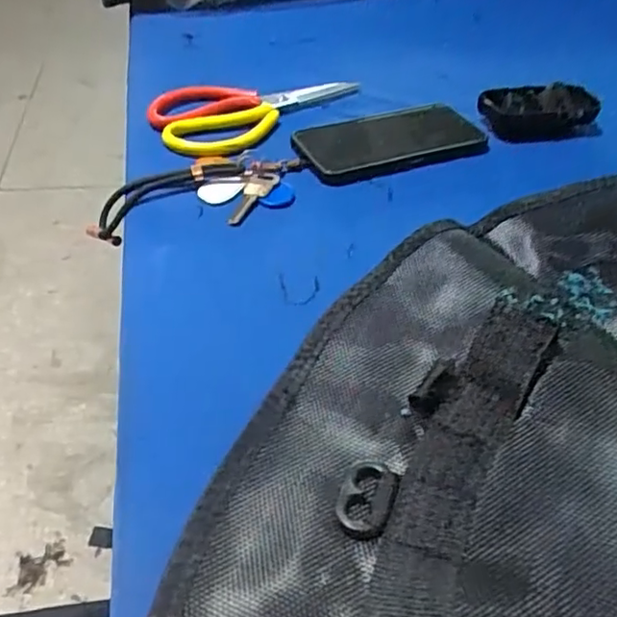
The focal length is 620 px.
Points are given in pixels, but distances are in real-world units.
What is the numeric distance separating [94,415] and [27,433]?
124 millimetres

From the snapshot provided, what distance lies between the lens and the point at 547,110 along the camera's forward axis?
58.6 centimetres

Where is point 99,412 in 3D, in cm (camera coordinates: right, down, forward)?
(-41.4, 20.7, 121.4)

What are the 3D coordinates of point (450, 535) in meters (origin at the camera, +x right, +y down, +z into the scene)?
(0.067, 0.107, 0.291)

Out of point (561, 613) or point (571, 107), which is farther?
point (571, 107)

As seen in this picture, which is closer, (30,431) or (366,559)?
(366,559)

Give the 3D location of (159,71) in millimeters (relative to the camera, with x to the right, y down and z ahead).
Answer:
(-204, -324, 839)

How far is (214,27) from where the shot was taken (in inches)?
30.21

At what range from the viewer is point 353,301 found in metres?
0.404

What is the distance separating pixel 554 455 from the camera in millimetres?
320

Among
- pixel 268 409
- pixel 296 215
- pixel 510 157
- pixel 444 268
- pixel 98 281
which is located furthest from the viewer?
pixel 98 281

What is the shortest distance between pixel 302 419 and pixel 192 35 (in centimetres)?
61.0

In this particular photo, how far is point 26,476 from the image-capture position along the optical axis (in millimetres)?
1097

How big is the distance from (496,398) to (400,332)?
70 mm

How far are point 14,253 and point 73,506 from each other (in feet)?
2.478

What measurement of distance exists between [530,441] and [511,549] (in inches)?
2.33

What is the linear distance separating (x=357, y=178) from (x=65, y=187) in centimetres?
154.7

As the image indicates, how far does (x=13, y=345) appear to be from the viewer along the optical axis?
4.417ft

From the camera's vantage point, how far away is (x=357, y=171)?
518 mm

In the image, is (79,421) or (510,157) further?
(79,421)

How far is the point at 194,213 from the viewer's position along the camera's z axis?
0.469m

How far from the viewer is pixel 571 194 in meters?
0.483

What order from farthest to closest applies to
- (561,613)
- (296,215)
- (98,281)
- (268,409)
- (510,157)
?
(98,281), (510,157), (296,215), (268,409), (561,613)
